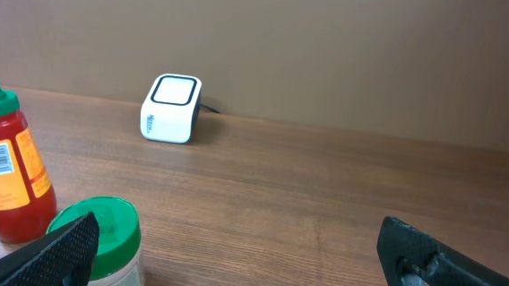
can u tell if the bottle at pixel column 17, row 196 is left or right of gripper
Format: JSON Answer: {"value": "left"}
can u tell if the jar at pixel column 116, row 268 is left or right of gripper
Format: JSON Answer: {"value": "left"}
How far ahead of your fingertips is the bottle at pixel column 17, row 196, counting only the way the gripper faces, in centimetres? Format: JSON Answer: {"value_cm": 14.6}
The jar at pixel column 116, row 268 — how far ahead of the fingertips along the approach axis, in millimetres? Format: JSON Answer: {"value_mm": 69}
